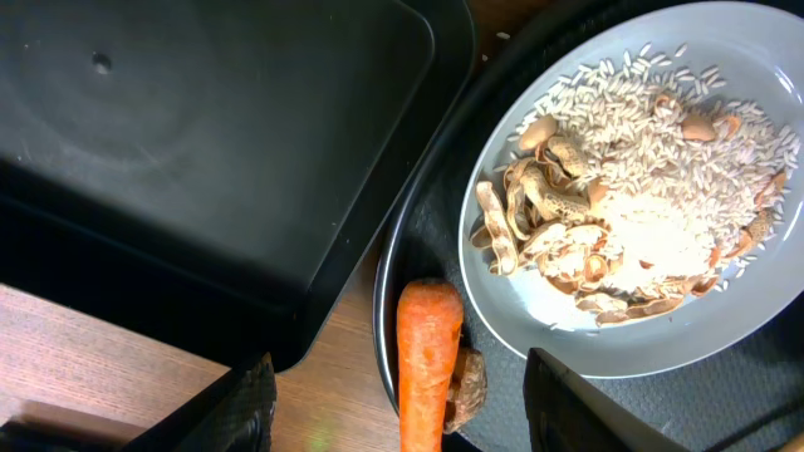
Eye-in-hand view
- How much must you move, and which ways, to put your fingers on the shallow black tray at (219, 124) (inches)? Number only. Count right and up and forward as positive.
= (-3.3, +1.3, +4.5)
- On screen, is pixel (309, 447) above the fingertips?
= no
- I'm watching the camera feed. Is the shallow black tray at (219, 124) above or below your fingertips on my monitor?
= above
